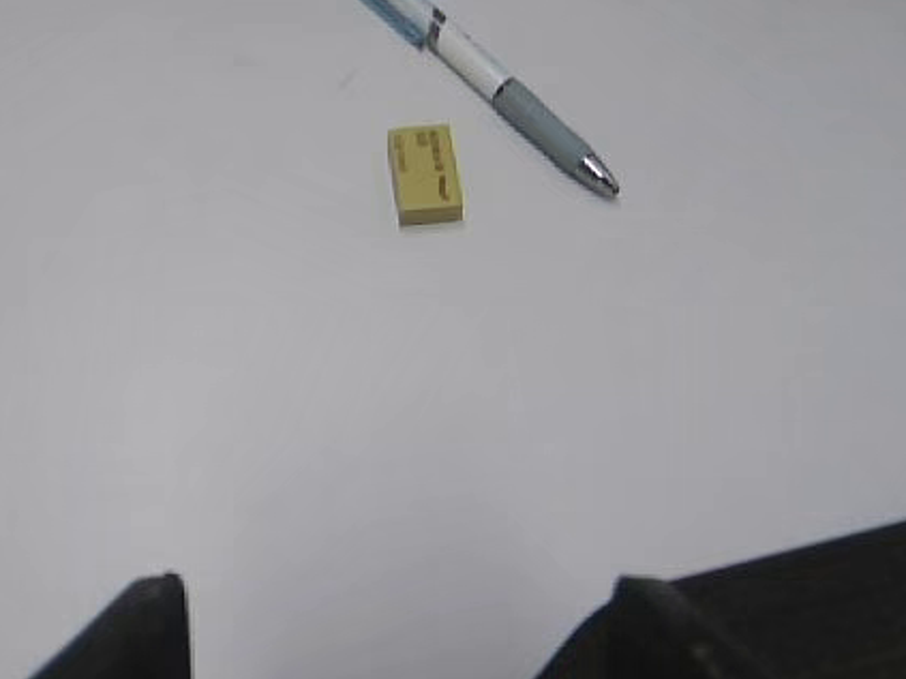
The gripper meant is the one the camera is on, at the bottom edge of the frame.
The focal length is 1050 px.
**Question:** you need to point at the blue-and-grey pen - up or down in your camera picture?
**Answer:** up

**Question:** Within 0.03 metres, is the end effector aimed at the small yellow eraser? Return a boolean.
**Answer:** True

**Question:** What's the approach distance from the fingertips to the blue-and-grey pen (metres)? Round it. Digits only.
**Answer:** 0.29

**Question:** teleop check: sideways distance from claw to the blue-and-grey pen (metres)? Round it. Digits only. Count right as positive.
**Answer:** 0.03

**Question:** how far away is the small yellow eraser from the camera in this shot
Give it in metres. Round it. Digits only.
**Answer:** 0.35

